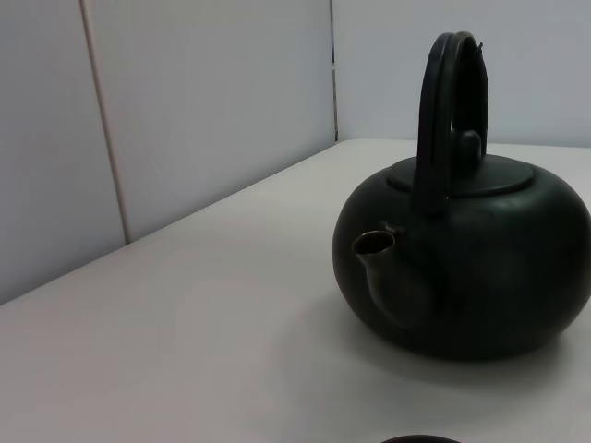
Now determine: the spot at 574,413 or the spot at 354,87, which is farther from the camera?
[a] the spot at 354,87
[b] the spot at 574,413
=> a
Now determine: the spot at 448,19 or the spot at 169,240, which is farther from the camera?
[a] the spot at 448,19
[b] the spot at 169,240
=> a
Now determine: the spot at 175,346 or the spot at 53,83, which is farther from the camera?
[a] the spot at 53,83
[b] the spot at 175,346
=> a
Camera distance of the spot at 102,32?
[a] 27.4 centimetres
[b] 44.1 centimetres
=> b
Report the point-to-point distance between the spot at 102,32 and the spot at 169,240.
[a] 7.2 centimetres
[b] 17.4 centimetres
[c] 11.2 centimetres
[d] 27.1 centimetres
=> b
